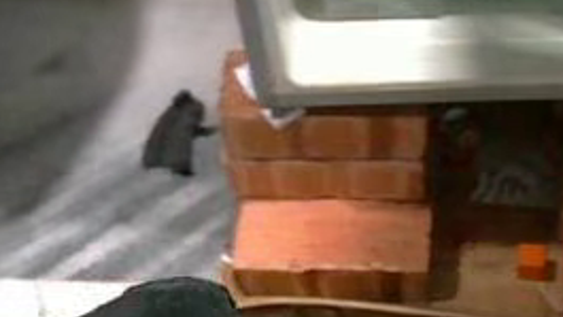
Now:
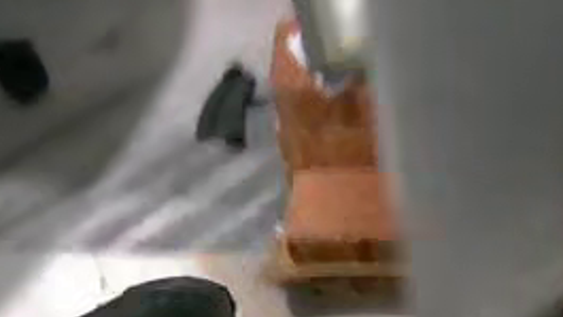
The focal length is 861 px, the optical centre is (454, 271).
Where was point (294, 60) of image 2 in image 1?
[243, 90]
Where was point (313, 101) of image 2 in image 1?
[261, 131]
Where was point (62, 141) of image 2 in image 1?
[3, 165]
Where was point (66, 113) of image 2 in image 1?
[8, 136]
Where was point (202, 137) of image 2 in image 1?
[148, 164]
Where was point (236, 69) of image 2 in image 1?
[184, 96]
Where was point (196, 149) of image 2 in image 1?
[141, 177]
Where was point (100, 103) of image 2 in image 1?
[44, 127]
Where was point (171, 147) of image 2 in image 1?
[115, 174]
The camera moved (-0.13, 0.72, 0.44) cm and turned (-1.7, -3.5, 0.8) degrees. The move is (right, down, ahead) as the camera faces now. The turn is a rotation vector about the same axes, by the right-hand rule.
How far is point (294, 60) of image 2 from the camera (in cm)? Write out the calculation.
Same point in image 1: (243, 90)
Lens distortion: small
Corrected for the turn = (243, 90) rotated by (1.7, 3.5, -0.8) degrees = (294, 68)
Parallax in y = 68 - 60 = 8 px, too small to triangulate
Depth ≈ 81.0 cm
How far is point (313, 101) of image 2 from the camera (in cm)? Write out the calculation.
Same point in image 1: (261, 131)
Lens distortion: small
Corrected for the turn = (261, 131) rotated by (1.7, 3.5, -0.8) degrees = (313, 109)
Parallax in y = 109 - 101 = 8 px, too small to triangulate
Depth ≈ 82.6 cm
